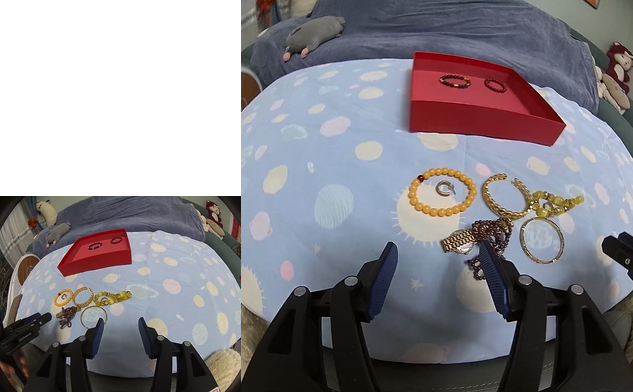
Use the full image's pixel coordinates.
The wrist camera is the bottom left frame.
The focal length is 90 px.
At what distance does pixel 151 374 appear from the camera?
4.44 inches

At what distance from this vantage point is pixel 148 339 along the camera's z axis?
0.08 metres

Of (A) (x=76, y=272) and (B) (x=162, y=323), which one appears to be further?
(A) (x=76, y=272)

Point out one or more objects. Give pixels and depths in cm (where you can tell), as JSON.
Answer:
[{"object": "cuff", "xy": [83, 296], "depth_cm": 22.1}, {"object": "yellow-green stone bracelet", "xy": [113, 298]}]

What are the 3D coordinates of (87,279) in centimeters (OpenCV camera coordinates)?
(-9.7, -5.0, 25.2)

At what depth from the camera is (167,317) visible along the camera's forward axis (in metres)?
0.16

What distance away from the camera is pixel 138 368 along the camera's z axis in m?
0.12

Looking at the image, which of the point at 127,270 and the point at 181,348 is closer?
the point at 181,348

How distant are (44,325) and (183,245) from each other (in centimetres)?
60.7

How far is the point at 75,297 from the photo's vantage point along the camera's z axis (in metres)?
0.22

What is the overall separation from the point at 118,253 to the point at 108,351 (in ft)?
0.75

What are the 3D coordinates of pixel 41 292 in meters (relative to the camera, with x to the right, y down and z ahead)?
(-0.308, -0.020, 0.266)

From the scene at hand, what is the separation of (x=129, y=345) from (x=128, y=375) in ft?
0.19

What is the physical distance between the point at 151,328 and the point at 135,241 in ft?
1.22

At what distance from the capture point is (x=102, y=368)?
130 millimetres

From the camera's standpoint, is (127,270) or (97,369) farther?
(127,270)

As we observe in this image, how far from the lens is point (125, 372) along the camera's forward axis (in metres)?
0.12

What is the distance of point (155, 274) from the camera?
22.7 cm
